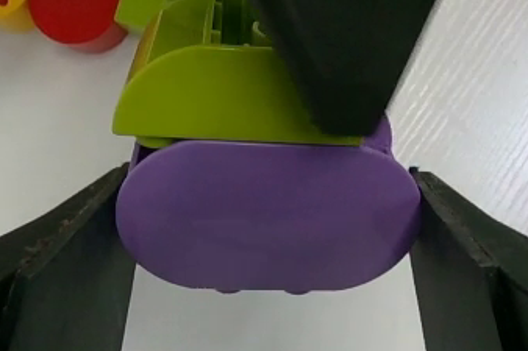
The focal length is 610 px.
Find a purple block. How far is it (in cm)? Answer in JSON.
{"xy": [225, 217], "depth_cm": 12.2}
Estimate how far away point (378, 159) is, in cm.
11.9
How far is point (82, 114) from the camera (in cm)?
29.2
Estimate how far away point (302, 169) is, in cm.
11.8
